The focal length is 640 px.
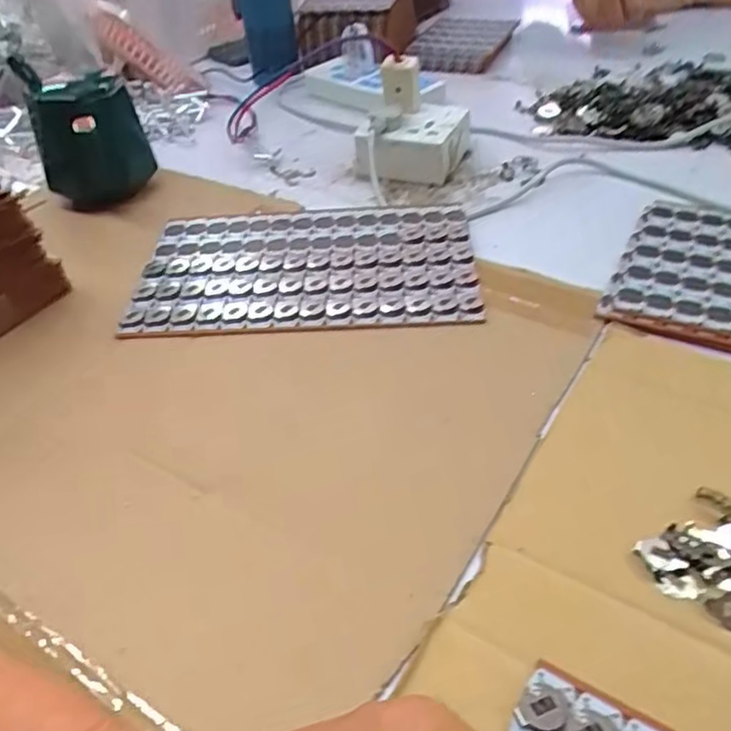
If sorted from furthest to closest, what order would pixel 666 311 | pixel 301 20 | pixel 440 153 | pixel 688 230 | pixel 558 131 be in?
1. pixel 301 20
2. pixel 558 131
3. pixel 440 153
4. pixel 688 230
5. pixel 666 311

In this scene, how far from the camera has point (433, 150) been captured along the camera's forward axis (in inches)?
22.94

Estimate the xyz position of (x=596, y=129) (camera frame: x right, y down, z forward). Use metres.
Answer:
(0.230, -0.235, 0.638)

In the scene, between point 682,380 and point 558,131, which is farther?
point 558,131

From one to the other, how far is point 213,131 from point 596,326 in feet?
1.747

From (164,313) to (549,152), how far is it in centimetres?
39.8

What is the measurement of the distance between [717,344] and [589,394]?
0.303 ft

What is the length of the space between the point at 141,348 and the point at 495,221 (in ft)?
0.995

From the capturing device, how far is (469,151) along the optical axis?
63.1 centimetres

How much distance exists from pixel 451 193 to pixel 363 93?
26.5 centimetres

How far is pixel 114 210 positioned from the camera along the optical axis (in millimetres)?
590

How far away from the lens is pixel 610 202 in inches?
22.44

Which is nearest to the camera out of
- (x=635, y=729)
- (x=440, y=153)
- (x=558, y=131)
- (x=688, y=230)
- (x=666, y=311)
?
(x=635, y=729)

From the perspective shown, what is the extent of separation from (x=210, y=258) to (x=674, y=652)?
402 mm

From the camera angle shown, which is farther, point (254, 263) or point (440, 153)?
point (440, 153)

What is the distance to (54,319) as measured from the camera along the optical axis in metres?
0.457

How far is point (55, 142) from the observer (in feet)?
1.991

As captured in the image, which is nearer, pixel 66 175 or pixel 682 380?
pixel 682 380

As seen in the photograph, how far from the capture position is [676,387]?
37.5cm

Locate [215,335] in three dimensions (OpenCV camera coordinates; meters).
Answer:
(-0.102, -0.021, 0.437)

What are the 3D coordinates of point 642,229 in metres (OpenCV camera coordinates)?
(0.215, -0.105, 0.497)

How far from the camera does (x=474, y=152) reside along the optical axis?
631 millimetres

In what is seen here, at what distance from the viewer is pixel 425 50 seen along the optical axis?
2.704 feet
